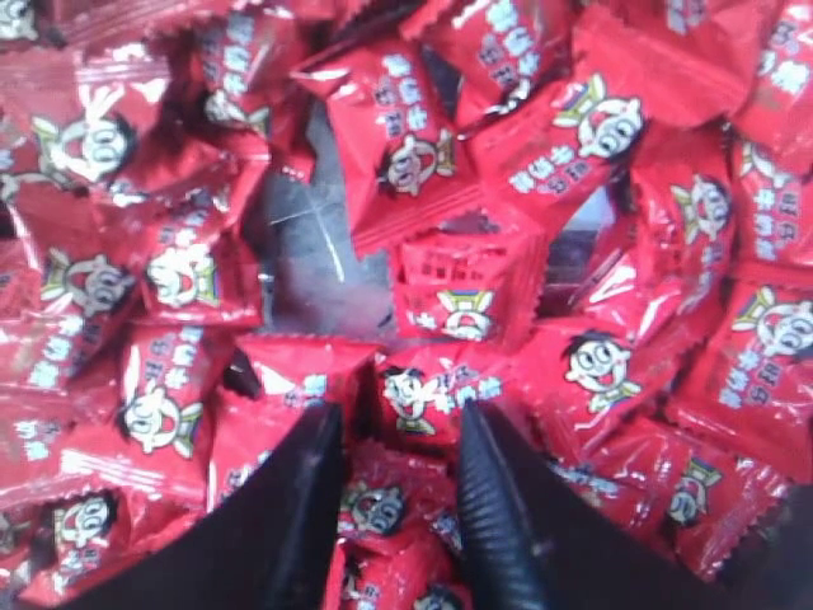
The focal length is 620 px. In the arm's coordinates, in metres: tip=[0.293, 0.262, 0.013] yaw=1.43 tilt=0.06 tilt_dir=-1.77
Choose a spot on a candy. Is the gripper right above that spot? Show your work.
Candy: pixel (424, 394)
Going straight down, the gripper lands at: (405, 407)
Offset right in the picture ≈ 0.004 m
Offset up in the picture ≈ 0.004 m
Picture right, in the arm's axes = (cos(yaw), sin(yaw)) = (cos(1.43), sin(1.43)) = (0.140, 0.990)
Picture up, in the arm's axes = (-sin(yaw), cos(yaw)) = (-0.990, 0.140)
Move = offset right × picture right + offset up × picture up = 0.004 × (0.140, 0.990) + 0.004 × (-0.990, 0.140) = (-0.003, 0.005) m
Goal = tip + move = (0.293, 0.262) + (-0.003, 0.005) = (0.290, 0.267) m
Length of the move = √((-0.003)² + 0.005²) = 0.006 m
Lined up (within 0.02 m)? 0.006 < 0.02, so yes
